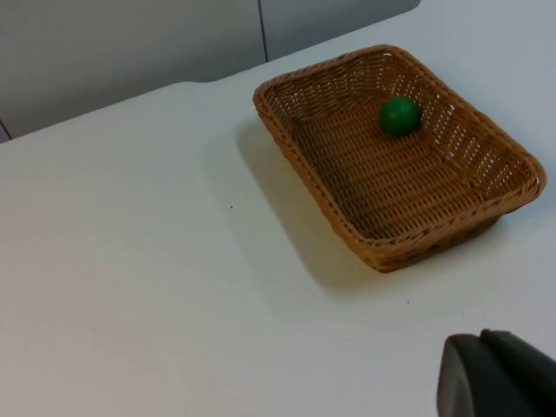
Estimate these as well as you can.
bigger irl: the green ball or the basket seen at (404, 199)?
Answer:
the basket
I need the image direction: is the green ball up or down from the basket seen at (404, 199) in this shot?
Answer:
up
In this wrist photo, which way must the green ball be shifted sideways to sit at the horizontal centre?
Answer:
left
